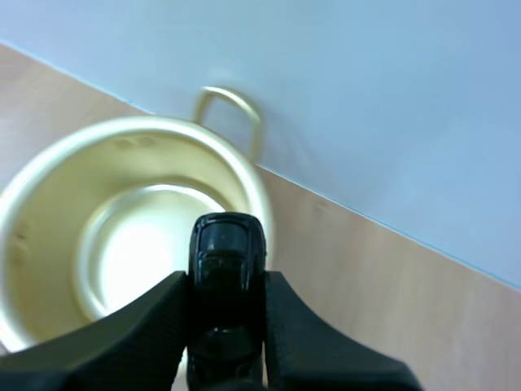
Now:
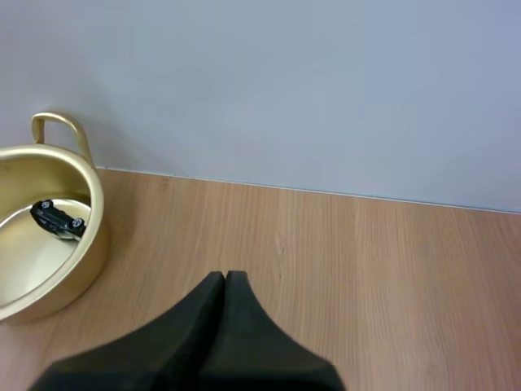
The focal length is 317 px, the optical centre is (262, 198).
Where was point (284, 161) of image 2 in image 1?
out of view
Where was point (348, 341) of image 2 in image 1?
out of view
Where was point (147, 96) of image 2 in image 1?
[392, 120]
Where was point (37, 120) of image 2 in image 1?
[207, 94]
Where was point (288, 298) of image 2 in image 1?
out of view
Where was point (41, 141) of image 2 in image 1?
[200, 120]
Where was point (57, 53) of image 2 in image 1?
[294, 20]
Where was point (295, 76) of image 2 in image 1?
out of view
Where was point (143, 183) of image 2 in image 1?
[296, 201]
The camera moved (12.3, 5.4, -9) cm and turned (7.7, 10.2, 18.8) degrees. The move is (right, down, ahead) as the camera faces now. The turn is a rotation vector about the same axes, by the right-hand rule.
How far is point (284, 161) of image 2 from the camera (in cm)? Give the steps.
Match in image 1: out of view, so can't triangulate
Estimated depth ≈ 31.9 cm
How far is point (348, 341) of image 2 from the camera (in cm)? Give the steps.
Match in image 1: out of view, so can't triangulate
Estimated depth ≈ 27.5 cm
